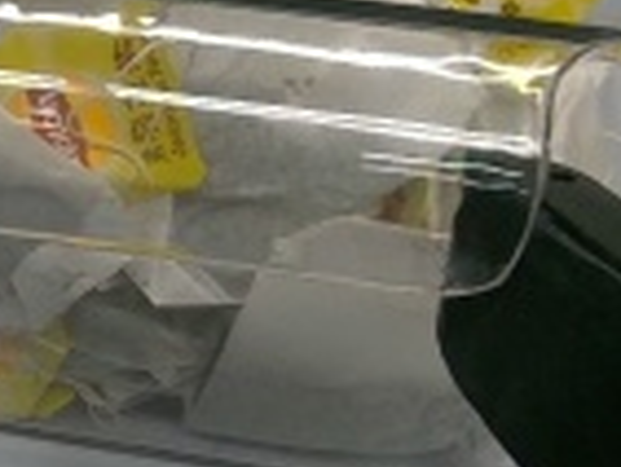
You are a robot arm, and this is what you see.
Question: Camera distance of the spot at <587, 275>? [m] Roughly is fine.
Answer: The depth is 0.09 metres.

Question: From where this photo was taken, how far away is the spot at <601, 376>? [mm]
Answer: 86 millimetres from the camera.

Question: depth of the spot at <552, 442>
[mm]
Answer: 93 millimetres or so.

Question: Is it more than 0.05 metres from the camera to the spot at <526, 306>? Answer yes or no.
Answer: Yes

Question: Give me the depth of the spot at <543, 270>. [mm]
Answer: 92 millimetres, roughly.

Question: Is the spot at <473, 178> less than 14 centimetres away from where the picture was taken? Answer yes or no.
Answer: Yes

